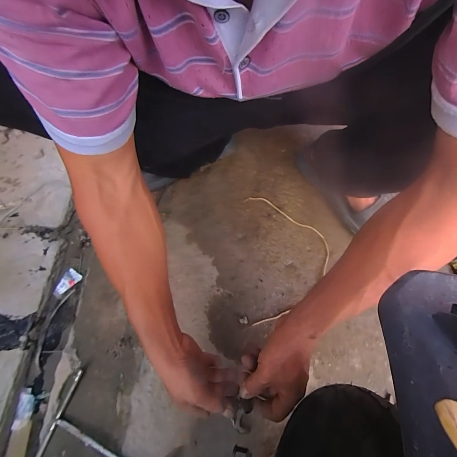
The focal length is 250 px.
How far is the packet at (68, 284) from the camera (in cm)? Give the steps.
Opposite edges: (53, 294), (78, 272)
Actual size ≈ 7.5 cm
Size in the image = sqrt((78 - 53)^2 + (294 - 272)^2) = 33 px
Depth = focal length * actual size / size in the image = 250 * 7.5 / 33 = 56.8 cm
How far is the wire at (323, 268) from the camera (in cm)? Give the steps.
Opposite edges: (260, 197), (266, 323)
Actual size ≈ 26.9 cm
Size in the image = sqrt((266 - 260)^2 + (323 - 197)^2) = 126 px
Depth = focal length * actual size / size in the image = 250 * 26.9 / 126 = 53.4 cm
